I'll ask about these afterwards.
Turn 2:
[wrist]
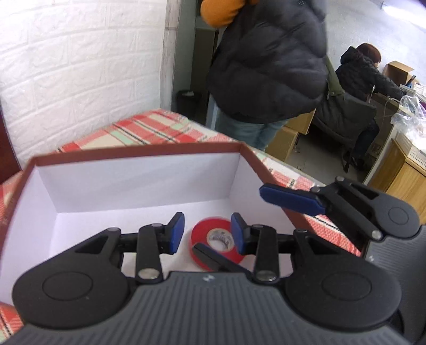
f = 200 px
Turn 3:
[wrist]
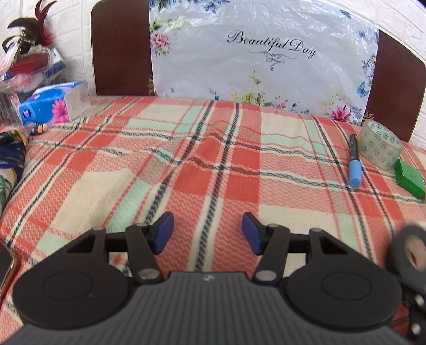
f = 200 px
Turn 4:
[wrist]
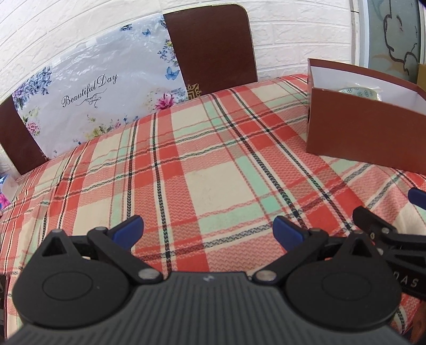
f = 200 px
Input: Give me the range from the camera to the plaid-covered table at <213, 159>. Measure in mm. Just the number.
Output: 312
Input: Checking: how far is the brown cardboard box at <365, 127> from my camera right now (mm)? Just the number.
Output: 199
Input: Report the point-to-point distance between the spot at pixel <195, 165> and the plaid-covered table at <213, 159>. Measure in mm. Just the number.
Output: 29
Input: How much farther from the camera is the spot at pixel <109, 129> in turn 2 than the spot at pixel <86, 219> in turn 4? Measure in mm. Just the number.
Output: 152
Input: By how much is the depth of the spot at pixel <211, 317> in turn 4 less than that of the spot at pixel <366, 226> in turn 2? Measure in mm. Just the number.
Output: 46
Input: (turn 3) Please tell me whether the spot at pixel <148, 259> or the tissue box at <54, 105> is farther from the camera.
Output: tissue box at <54, 105>
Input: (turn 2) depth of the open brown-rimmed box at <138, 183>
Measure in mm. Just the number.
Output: 242
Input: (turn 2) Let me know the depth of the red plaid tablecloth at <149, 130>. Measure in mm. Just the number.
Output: 439
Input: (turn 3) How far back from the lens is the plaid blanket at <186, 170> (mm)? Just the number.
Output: 198
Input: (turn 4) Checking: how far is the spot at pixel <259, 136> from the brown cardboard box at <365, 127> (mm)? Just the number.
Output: 178
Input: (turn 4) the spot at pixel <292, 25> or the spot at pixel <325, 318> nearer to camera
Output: spot at pixel <325, 318>
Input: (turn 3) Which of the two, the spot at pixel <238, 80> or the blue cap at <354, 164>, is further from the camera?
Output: spot at pixel <238, 80>
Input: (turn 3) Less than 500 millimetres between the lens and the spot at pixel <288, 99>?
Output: Yes
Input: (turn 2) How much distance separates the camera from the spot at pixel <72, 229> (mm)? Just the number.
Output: 221
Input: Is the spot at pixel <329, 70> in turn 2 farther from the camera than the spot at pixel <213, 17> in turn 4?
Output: Yes
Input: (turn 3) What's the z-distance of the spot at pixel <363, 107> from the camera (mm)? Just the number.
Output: 325
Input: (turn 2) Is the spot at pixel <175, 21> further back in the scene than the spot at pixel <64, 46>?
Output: Yes
